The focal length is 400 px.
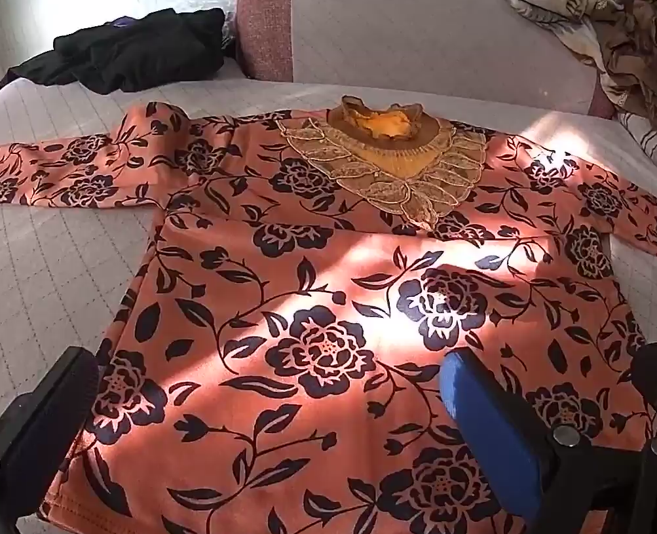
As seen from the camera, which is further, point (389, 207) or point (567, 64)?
point (567, 64)

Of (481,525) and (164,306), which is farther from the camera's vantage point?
(164,306)

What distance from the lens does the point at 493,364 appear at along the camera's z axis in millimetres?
286

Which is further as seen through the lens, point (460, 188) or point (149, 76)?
point (149, 76)

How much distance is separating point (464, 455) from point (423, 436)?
0.03 metres

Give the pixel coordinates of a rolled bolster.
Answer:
[399, 27]

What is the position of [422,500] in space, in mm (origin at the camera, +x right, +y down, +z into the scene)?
(60, 137, 204)

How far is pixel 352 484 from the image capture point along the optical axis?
0.706ft

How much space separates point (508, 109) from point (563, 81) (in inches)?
6.52

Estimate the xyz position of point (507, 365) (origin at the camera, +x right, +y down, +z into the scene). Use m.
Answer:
(0.141, 0.077, 0.286)

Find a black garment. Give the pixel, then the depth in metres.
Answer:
[137, 53], 0.509 metres

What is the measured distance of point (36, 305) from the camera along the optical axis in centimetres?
27.7

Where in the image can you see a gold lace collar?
(390,158)

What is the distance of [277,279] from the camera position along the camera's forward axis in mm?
311

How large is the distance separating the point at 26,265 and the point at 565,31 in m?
0.90

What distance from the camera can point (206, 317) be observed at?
28.9 cm

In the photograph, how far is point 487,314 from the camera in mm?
308

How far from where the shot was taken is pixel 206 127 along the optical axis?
18.46 inches

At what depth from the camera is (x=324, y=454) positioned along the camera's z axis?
0.23m
